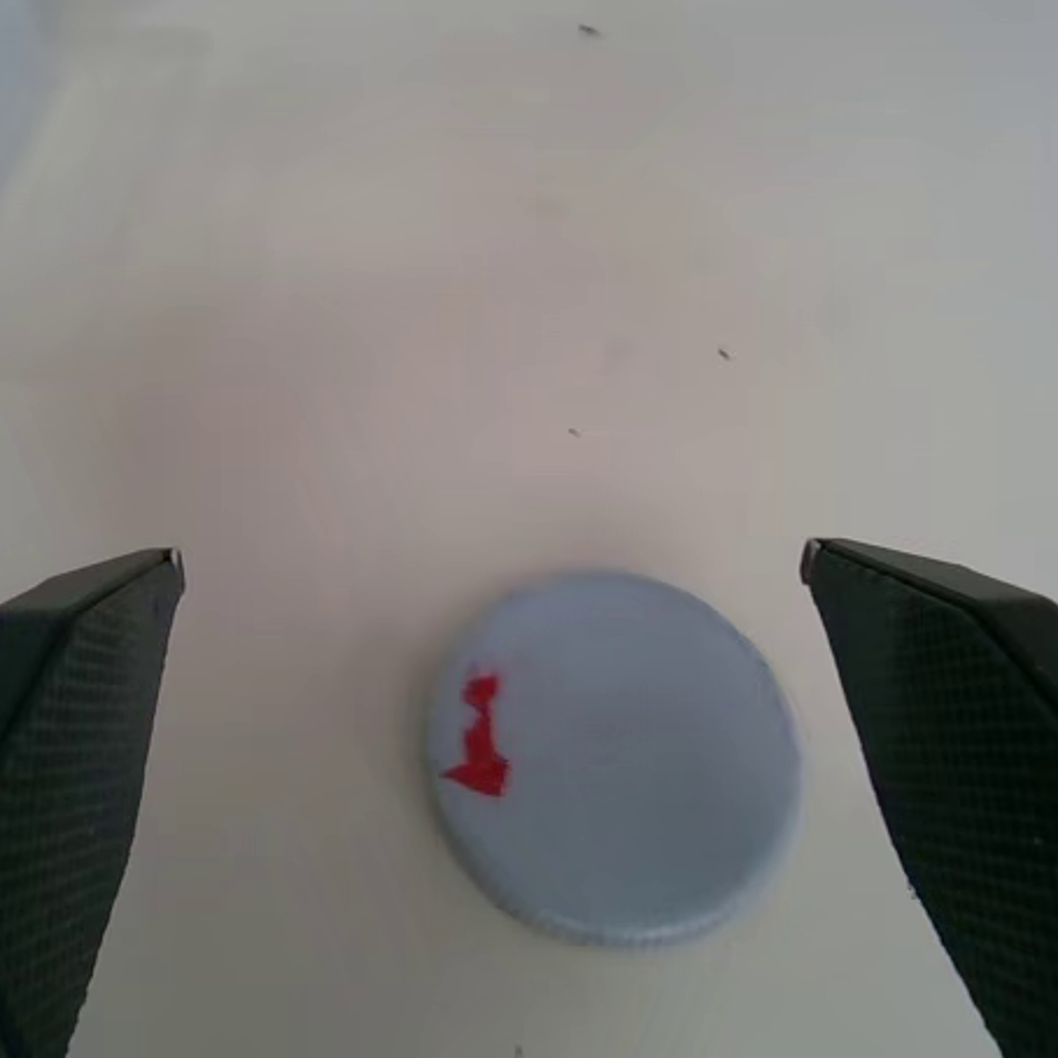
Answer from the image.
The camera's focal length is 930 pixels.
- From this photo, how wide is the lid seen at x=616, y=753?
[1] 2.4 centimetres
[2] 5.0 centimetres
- 2
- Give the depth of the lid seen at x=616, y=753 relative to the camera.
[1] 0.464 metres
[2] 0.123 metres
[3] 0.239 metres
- 2
